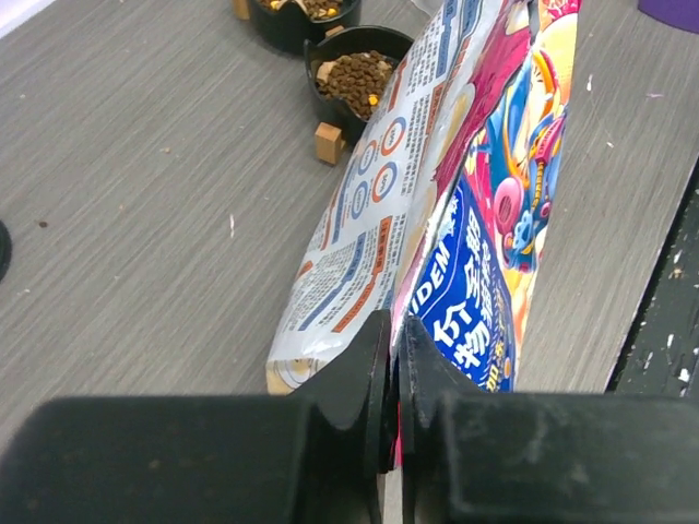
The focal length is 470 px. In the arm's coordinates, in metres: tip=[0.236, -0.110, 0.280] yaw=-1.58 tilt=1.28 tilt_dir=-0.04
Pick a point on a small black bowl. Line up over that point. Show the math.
Small black bowl: pixel (363, 38)
Where the gripper would land: (366, 411)
Error right in the picture ≈ -0.013 m
Error up in the picture ≈ 0.372 m
Picture right, in the arm's axes = (cos(yaw), sin(yaw)) = (cos(-1.58), sin(-1.58)) = (-0.009, -1.000)
Picture up, in the arm's axes = (-sin(yaw), cos(yaw)) = (1.000, -0.009)
Move = error right · picture right + error up · picture up = -0.013 · (-0.009, -1.000) + 0.372 · (1.000, -0.009) = (0.372, 0.010) m
Goal = tip + move = (0.236, -0.110) + (0.372, 0.010) = (0.608, -0.100) m
Length of the move = √(0.372² + 0.010²) = 0.372 m
Lined up already (within 0.02 m)? 0.372 ≥ 0.02, so no
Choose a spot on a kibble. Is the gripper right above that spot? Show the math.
Kibble: pixel (353, 82)
Where the gripper would land: (366, 411)
Error right in the picture ≈ -0.022 m
Error up in the picture ≈ 0.316 m
Picture right, in the arm's axes = (cos(yaw), sin(yaw)) = (cos(-1.58), sin(-1.58)) = (-0.009, -1.000)
Picture up, in the arm's axes = (-sin(yaw), cos(yaw)) = (1.000, -0.009)
Move = error right · picture right + error up · picture up = -0.022 · (-0.009, -1.000) + 0.316 · (1.000, -0.009) = (0.316, 0.019) m
Goal = tip + move = (0.236, -0.110) + (0.316, 0.019) = (0.552, -0.091) m
Length of the move = √(0.316² + 0.019²) = 0.317 m
Lined up (within 0.02 m)? 0.317 ≥ 0.02, so no
